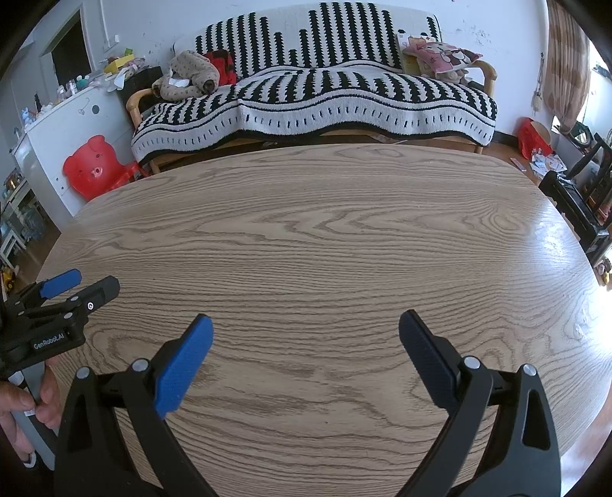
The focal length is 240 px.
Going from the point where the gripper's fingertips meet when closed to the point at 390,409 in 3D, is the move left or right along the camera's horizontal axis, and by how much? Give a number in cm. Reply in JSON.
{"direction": "right", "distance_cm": 6.1}

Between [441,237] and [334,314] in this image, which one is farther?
[441,237]

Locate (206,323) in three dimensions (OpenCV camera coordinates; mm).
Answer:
(-48, 35, 100)

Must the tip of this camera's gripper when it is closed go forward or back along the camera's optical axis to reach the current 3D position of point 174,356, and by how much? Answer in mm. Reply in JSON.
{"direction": "back", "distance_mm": 58}

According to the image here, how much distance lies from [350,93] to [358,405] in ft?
2.811

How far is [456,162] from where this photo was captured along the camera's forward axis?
33.4 cm

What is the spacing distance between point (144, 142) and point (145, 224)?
823mm

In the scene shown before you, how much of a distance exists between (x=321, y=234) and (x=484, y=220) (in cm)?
22.1

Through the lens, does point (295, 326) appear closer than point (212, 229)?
Yes

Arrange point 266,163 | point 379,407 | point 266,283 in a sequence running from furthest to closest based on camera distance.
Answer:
point 266,163, point 266,283, point 379,407

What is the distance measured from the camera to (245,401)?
15.2 centimetres

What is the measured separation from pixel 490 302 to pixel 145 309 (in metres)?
0.368

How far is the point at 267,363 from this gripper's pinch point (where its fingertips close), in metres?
0.078

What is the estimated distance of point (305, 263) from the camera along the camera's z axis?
0.234m

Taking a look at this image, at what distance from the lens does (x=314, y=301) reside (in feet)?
0.674

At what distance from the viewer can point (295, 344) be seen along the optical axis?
0.182m

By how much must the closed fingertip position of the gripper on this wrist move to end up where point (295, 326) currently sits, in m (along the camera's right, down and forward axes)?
(-0.011, 0.028, 0.063)

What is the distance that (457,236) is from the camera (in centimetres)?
23.3

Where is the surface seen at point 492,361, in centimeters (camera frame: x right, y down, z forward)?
(16.4, 9.9, 14.1)

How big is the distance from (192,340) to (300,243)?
176 mm

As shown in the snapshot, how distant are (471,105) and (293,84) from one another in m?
0.707

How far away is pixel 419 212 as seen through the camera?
10.35 inches

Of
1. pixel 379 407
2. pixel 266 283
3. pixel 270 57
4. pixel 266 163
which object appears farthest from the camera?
pixel 270 57

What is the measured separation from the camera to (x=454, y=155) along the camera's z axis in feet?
1.142

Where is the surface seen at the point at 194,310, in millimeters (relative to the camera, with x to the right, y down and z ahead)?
(-113, 60, 210)

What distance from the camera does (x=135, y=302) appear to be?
0.723 ft
